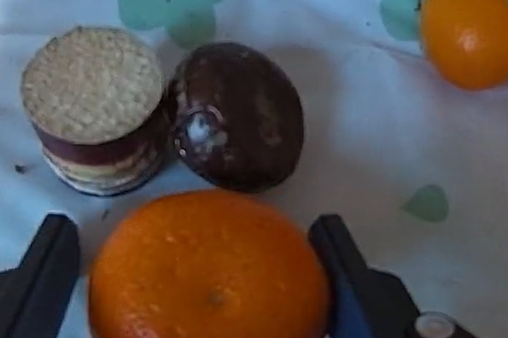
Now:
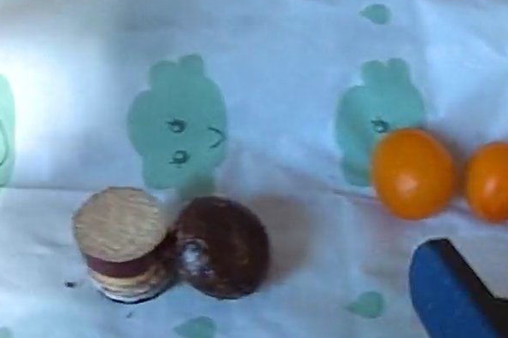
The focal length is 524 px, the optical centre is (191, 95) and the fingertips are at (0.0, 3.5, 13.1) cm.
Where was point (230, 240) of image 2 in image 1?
[255, 108]
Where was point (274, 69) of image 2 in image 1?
out of view
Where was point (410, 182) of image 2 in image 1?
[475, 40]
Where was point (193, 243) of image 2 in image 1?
[203, 113]
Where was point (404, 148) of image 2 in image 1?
out of view
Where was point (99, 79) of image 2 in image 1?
out of view
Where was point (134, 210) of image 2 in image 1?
[113, 61]
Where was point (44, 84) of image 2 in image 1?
out of view
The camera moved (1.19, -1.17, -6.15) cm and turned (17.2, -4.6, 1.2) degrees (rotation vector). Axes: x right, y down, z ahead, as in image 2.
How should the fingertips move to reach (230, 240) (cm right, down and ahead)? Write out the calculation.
Match in image 1: (255, 108)
Lens distortion: small
With the camera's turn undone = (255, 108) rotated by (-17.2, 4.6, -1.2) degrees = (305, 271)
Parallax in x = 305 - 230 = 75 px
Pixels from centre = 305 - 191 = 114 px
Depth = (focal length × move right - pixels from centre × move ahead) / parallax = (524 × 1.19 - 114 × (-6.15)) / 75 = (623.56 - (-701.1)) / 75 = 1324.66 / 75 = 17.7 cm
Right of the camera ≈ 1.4 cm
Down from the camera ≈ 5.0 cm
Offset = (right, down, depth) - fingertips = (1.4, 5.0, 17.7) - (0.0, 3.5, 13.1) = (1.4, 1.5, 4.6) cm
Between the fingers? no
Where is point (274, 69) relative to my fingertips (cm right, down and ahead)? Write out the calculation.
Match in image 1: out of view, so can't triangulate
Estimated depth ≈ 23.1 cm
Right of the camera = (x - centre x) × depth / focal length = (274 - 191) × 23.1 / 524 = 3.7 cm
Down from the camera = (y - centre y) × depth / focal length = (69 - 95) × 23.1 / 524 = -1.1 cm
Offset = (right, down, depth) - fingertips = (3.7, -1.1, 23.1) - (0.0, 3.5, 13.1) = (3.7, -4.6, 10.0) cm
Between the fingers? no
